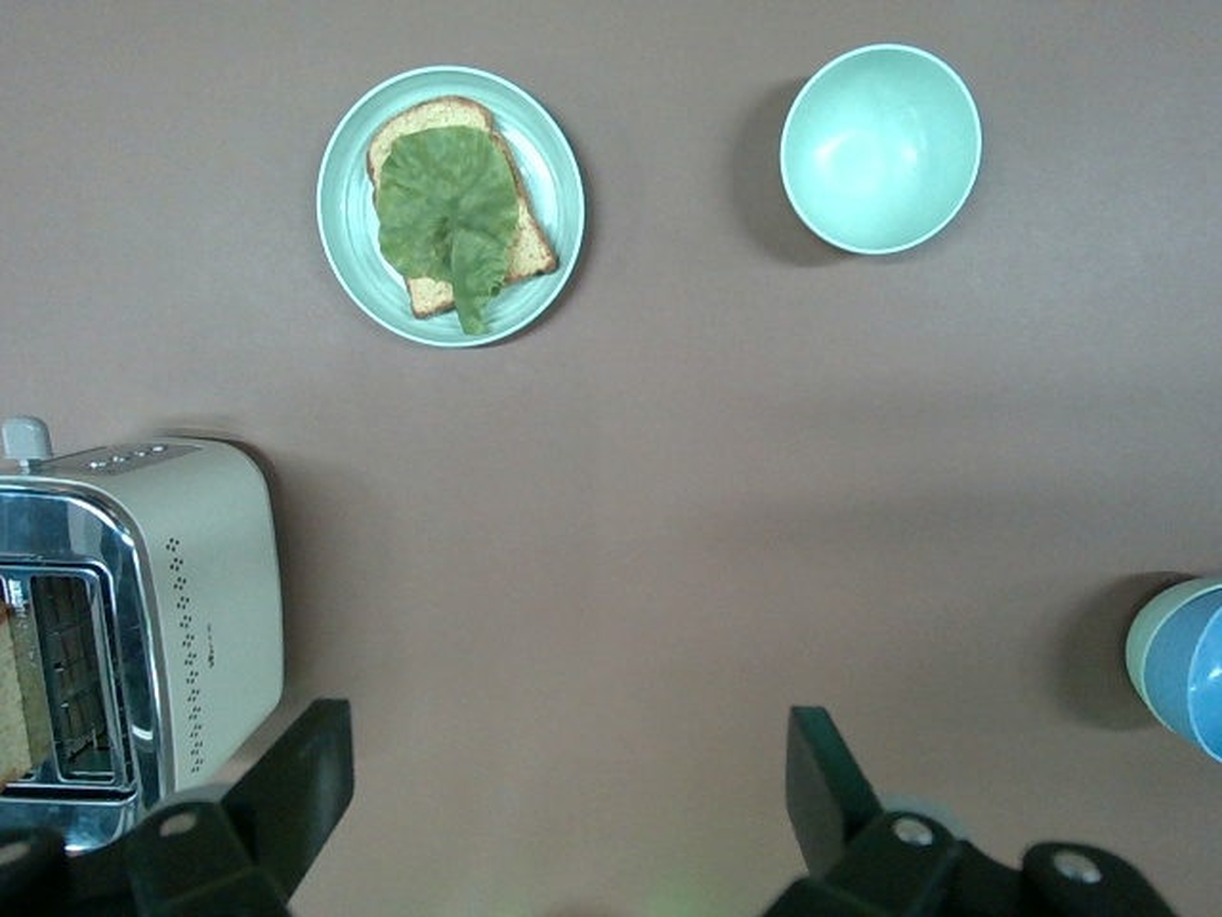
the green bowl near (881,138) width across (inches) ... 5.2
the green bowl near (881,138) z-depth (inches) ... 21.0
